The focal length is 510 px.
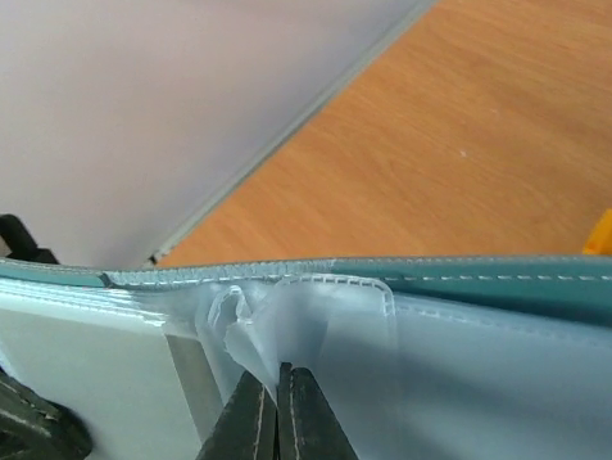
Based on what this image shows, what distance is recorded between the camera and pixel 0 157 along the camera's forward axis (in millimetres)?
537

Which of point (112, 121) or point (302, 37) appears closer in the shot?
point (112, 121)

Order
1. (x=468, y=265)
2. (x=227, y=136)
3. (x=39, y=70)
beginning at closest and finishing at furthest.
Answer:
(x=468, y=265) < (x=39, y=70) < (x=227, y=136)

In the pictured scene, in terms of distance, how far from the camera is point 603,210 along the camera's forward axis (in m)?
0.46

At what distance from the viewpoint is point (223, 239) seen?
63.1 centimetres

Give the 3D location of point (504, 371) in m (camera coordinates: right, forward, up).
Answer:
(0.033, 0.087, -0.024)

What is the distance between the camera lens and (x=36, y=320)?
0.10 metres

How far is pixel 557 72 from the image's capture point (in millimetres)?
548

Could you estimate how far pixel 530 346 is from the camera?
0.08 meters

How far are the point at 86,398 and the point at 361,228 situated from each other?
17.96 inches

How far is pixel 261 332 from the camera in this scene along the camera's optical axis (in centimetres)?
8.8

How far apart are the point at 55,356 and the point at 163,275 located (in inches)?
1.47

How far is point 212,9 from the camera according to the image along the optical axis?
1.893ft

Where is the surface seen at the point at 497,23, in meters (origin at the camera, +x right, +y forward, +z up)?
(0.231, 0.615, 0.250)

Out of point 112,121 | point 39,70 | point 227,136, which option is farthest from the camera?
point 227,136

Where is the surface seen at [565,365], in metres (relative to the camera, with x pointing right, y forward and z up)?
(0.041, 0.083, -0.022)

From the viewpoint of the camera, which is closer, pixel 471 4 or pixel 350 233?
pixel 350 233

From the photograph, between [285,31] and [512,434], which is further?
[285,31]

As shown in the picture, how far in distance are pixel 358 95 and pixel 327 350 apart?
1.952ft

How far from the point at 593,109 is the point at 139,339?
0.54 metres

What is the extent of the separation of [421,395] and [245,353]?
3.4 centimetres

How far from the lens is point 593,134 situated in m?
0.50

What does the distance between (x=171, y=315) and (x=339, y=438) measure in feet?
0.14
